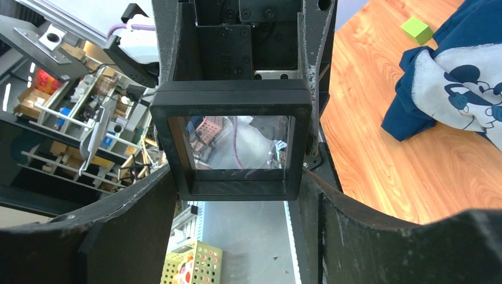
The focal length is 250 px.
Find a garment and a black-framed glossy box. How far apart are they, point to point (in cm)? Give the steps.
Garment: pixel (449, 87), depth ≈ 29.5 cm
Black-framed glossy box: pixel (215, 102), depth ≈ 10.3 cm
Offset in the image plane ≈ 25.4 cm
Depth offset = 29.5 - 10.3 = 19.2 cm
Distance = √(offset in the image plane² + depth offset²) = √(25.4² + 19.2²) = 31.8 cm
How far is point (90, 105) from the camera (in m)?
3.986
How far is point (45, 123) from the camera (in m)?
3.823
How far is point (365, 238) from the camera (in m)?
0.062
